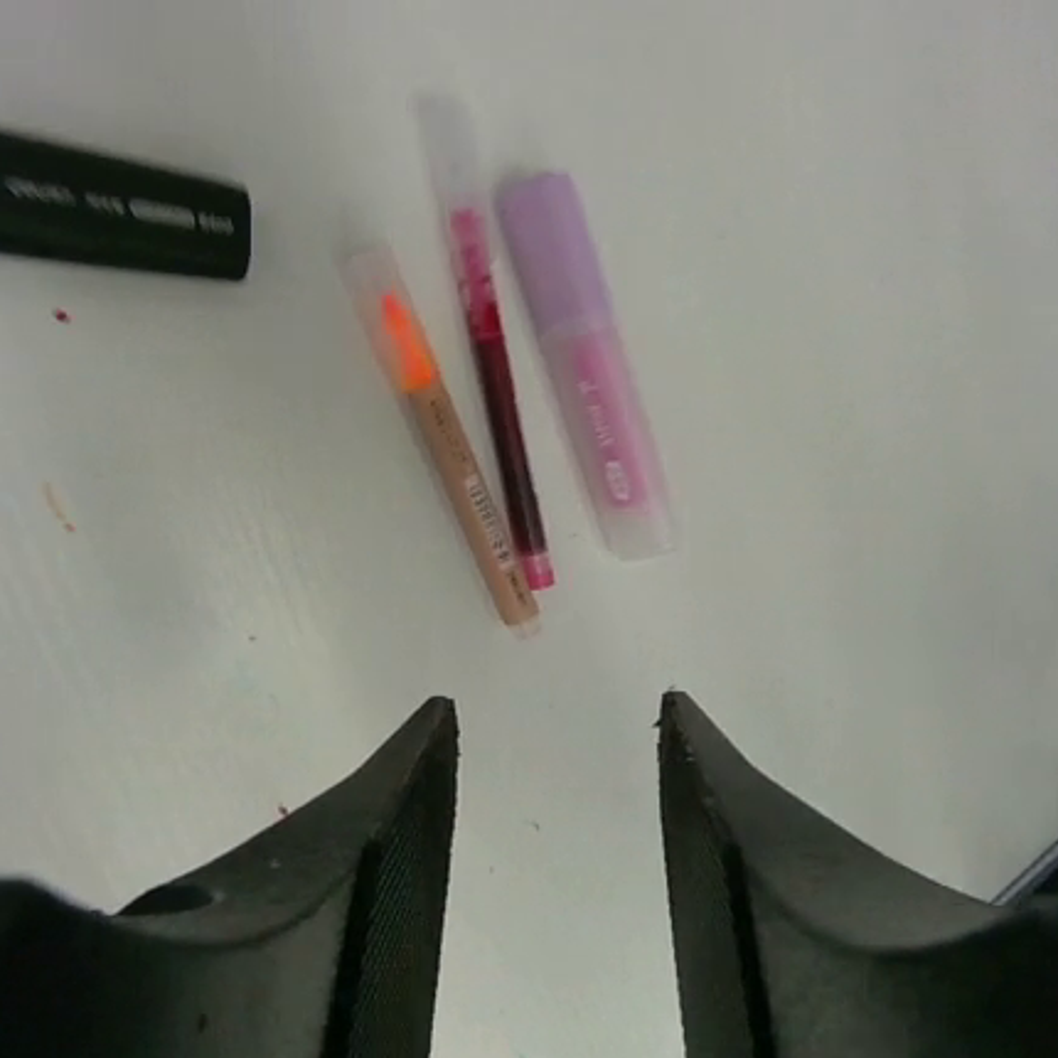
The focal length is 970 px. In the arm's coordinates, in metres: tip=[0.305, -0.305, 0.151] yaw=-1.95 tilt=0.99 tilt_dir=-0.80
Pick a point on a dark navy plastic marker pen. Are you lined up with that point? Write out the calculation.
Dark navy plastic marker pen: at (70, 215)
Where the gripper would land, going straight down: (294, 659)
Gap right in the image ≈ -0.056 m
Gap up in the image ≈ 0.104 m
Image right, in the arm's axes = (cos(yaw), sin(yaw)) = (cos(-1.95), sin(-1.95)) = (-0.370, -0.929)
Image up, in the arm's axes = (-sin(yaw), cos(yaw)) = (0.929, -0.370)
Move = gap right × image right + gap up × image up = -0.056 × (-0.370, -0.929) + 0.104 × (0.929, -0.370) = (0.117, 0.014) m
New position = tip + move = (0.305, -0.305) + (0.117, 0.014) = (0.422, -0.291) m
Length of the move = √(0.117² + 0.014²) = 0.118 m
Lined up (within 0.02 m)? 0.118 ≥ 0.02, so no
